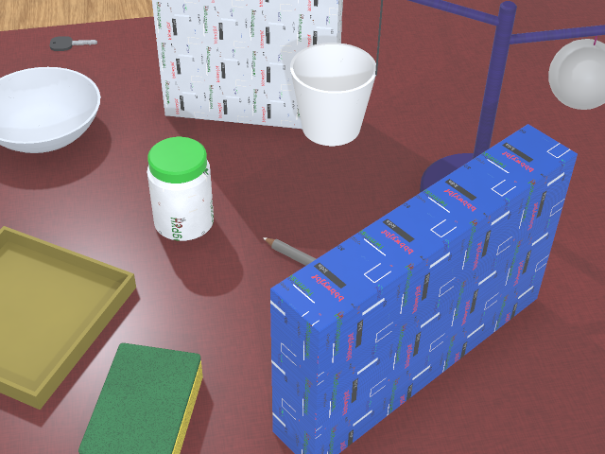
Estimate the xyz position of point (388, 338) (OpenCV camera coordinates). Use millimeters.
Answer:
(67, 86, 737)

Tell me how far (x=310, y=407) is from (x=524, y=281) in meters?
0.262

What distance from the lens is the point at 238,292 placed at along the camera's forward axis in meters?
0.925

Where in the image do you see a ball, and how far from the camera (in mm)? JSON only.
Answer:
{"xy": [579, 74], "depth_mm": 877}

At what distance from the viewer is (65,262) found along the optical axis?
947 millimetres

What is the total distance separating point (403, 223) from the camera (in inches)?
28.77

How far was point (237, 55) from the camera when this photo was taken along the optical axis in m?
1.046

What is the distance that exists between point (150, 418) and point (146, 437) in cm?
1.8

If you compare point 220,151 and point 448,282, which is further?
point 220,151

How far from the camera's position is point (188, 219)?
94.8 centimetres

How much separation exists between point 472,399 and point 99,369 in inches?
13.20

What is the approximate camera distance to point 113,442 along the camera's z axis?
2.514 feet

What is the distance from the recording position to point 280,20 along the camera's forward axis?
1007 millimetres

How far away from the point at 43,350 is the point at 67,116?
345mm

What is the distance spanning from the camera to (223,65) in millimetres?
1059

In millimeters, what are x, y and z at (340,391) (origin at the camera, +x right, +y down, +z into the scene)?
(30, 127, 731)

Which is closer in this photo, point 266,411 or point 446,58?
point 266,411

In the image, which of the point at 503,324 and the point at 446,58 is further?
the point at 446,58

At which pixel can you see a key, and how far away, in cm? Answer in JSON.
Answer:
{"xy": [67, 43], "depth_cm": 122.2}
